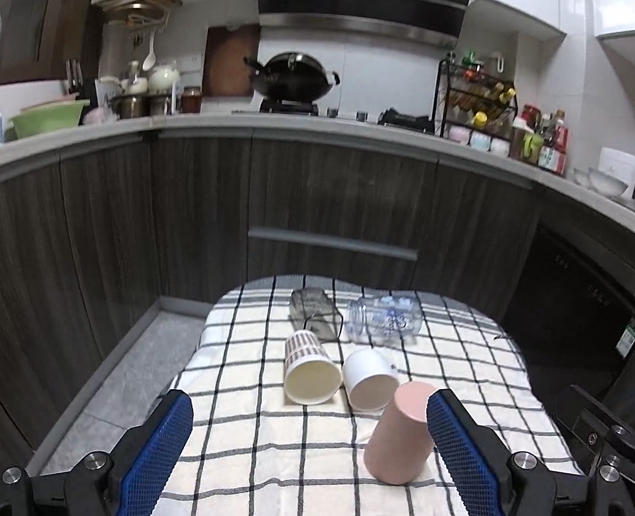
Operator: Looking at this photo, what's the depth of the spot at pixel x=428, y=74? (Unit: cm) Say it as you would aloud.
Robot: One hundred thirty-five centimetres.
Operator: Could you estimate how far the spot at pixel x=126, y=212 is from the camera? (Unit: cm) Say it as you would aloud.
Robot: Ninety-eight centimetres.
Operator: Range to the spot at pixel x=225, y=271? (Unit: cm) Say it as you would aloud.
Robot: One hundred twenty-two centimetres.
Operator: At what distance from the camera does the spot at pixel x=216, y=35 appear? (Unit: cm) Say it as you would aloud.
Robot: One hundred thirty-four centimetres.
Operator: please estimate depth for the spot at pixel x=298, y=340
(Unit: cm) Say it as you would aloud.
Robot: Forty-four centimetres.
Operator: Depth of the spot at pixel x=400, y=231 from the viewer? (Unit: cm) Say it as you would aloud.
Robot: One hundred nine centimetres.
